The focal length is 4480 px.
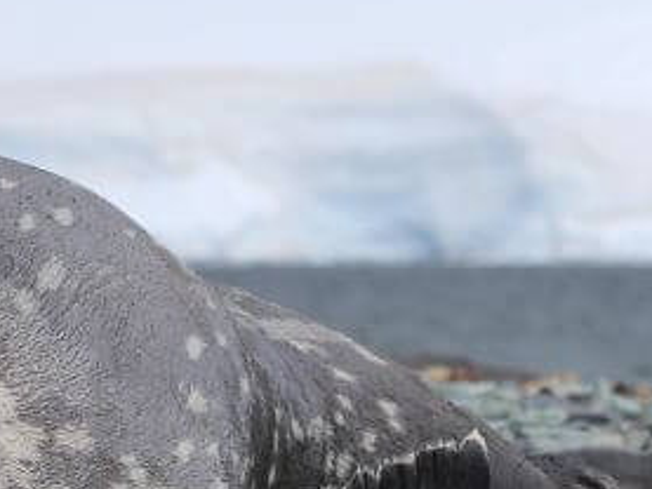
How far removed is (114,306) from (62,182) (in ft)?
2.38

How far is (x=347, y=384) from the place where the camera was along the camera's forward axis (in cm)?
976

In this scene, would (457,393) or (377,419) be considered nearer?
(377,419)

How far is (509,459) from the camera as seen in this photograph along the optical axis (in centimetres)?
1046

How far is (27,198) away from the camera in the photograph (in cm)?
852

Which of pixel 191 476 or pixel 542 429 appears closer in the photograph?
pixel 191 476

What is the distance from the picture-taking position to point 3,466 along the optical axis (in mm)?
7257

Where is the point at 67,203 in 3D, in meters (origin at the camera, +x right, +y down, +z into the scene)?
(-0.50, -0.08, 8.59)

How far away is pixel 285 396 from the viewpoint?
359 inches

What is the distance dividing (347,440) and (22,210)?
1.31 m

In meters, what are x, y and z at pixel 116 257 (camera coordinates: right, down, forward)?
(-0.39, 0.02, 8.43)

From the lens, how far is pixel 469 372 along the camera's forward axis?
23.1 m

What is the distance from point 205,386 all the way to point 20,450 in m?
1.01

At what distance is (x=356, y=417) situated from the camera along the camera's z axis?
9.62 m

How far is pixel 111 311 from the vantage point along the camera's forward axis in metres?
8.14

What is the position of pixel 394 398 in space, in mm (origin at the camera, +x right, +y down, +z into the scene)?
(152, 343, 9978)

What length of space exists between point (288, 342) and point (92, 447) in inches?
84.7

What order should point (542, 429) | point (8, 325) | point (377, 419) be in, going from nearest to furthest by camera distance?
1. point (8, 325)
2. point (377, 419)
3. point (542, 429)

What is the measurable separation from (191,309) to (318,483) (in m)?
0.78

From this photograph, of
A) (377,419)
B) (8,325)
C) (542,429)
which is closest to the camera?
(8,325)

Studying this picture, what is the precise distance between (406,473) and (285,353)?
38 centimetres

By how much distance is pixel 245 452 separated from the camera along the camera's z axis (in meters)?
8.50

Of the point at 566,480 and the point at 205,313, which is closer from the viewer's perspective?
the point at 205,313
